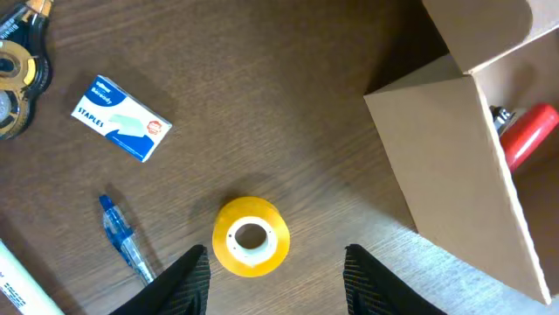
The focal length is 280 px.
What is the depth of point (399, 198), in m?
0.241
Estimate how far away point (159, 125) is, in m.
0.183
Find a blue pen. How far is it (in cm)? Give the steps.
Location: (119, 231)
Edges: (114, 246), (133, 234)
Size in the image = √((133 − 114)² + (246 − 234)²) = 22 px
Real size ≈ 1.5 cm
Depth = focal length × real size / size in the image = 280 × 1.5 / 22 = 19.1 cm
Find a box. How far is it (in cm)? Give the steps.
Location: (109, 110)
Edges: (109, 139), (135, 99)
Size in the image = √((135 − 109)² + (139 − 99)²) = 48 px
Real size ≈ 3.0 cm
Depth = focal length × real size / size in the image = 280 × 3.0 / 48 = 17.5 cm
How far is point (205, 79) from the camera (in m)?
0.200
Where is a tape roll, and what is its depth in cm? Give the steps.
Location: (251, 262)
Edges: (251, 197), (251, 276)
Size in the image = 276 − 197 = 79 px
Real size ≈ 5.7 cm
Depth = focal length × real size / size in the image = 280 × 5.7 / 79 = 20.2 cm
